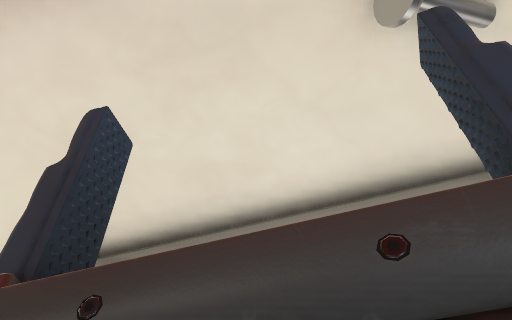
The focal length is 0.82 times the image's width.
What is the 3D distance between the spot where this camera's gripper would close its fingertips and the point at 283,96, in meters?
0.128

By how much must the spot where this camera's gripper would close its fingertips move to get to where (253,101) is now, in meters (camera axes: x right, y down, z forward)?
(-0.003, -0.012, 0.128)

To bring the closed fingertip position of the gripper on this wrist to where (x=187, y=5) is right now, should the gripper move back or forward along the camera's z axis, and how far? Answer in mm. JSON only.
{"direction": "forward", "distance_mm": 85}

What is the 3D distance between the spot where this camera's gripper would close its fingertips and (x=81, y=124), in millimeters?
65

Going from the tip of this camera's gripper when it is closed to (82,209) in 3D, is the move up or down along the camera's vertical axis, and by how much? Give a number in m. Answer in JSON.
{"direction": "down", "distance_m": 0.041}

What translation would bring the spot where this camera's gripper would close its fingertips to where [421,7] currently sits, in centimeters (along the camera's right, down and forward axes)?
(8.4, -5.2, 6.6)

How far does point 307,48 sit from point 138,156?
14.4 centimetres

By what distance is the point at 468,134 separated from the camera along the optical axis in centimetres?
11.4

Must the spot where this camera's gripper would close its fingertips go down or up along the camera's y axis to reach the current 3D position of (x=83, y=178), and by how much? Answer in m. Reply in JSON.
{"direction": "down", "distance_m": 0.033}

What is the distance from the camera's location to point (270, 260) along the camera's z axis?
67 millimetres

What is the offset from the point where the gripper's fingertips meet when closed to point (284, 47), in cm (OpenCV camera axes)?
(1.6, -4.1, 10.3)

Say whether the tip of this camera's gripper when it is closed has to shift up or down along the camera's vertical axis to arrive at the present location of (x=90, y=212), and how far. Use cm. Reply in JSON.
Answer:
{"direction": "down", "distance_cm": 4.3}

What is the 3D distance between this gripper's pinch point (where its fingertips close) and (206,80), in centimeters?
12.4

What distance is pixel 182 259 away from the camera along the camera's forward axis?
0.073m

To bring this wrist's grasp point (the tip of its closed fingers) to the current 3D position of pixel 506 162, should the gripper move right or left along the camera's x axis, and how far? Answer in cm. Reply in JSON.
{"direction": "right", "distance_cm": 5.3}

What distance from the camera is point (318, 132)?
298 millimetres

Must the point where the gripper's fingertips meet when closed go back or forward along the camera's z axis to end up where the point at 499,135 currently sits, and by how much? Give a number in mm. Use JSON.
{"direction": "back", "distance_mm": 60}

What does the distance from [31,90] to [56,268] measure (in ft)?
0.660

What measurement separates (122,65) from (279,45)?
0.319ft

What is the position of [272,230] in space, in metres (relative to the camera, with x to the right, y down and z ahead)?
(0.003, 0.012, 0.071)
